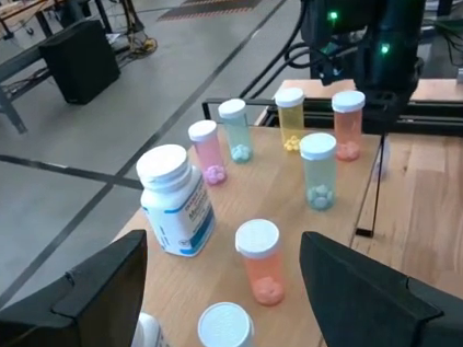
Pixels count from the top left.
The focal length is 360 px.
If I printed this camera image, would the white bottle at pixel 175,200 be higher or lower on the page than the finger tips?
higher
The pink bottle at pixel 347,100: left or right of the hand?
right
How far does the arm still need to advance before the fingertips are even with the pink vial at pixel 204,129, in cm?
22.9 cm
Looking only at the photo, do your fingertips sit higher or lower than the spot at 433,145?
lower
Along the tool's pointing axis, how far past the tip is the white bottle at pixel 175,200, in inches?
5.6 in
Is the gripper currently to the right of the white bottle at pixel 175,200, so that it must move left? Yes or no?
yes
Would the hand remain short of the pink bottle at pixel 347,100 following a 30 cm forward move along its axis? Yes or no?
no
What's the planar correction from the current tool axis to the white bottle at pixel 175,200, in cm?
2.7 cm left / 4.2 cm down
